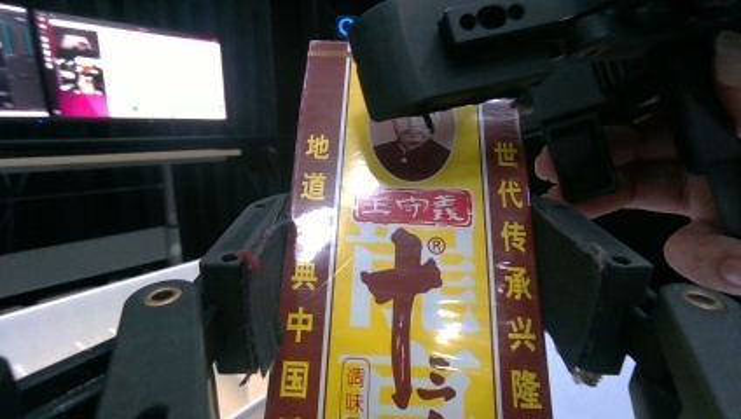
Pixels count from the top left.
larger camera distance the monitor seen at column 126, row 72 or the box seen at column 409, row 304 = monitor
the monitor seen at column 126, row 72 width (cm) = 35.0
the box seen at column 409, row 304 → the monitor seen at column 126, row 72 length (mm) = 1766
